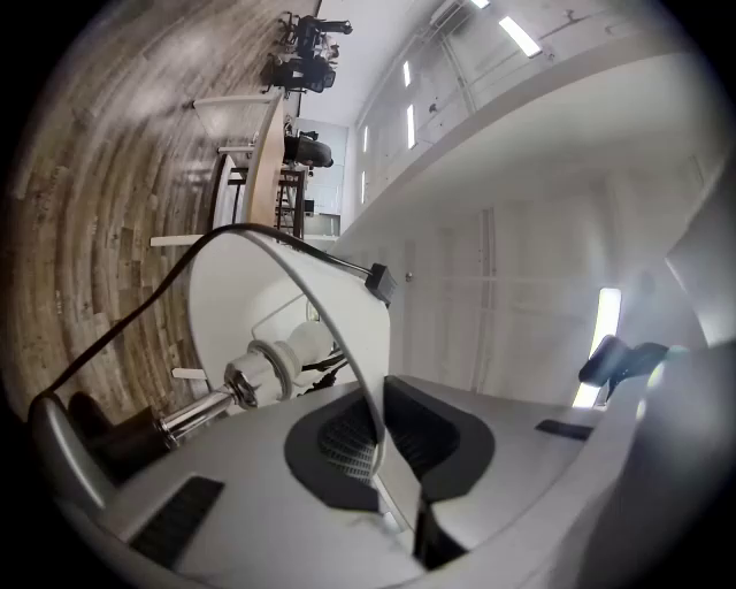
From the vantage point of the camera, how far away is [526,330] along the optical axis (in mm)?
1728

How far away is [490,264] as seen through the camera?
2183mm

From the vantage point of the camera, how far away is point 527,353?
66.47 inches

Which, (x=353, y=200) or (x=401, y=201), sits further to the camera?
(x=353, y=200)

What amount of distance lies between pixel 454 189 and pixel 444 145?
700 mm

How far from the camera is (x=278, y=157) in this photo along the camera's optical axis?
1.187 metres

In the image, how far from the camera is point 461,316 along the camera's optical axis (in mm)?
2749

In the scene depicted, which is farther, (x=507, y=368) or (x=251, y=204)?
(x=507, y=368)

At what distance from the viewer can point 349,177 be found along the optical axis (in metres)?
6.343

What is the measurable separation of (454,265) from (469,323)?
104.2cm

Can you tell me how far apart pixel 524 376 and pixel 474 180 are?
252.7 centimetres

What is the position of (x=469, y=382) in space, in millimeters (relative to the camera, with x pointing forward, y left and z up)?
(2515, -1646, -1505)

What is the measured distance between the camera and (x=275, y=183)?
1303 millimetres

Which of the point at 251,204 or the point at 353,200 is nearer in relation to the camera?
the point at 251,204

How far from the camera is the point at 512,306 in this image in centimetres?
190.8

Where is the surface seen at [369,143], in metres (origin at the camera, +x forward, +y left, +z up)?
(5.576, 0.089, 5.913)

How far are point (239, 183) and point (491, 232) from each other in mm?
3294
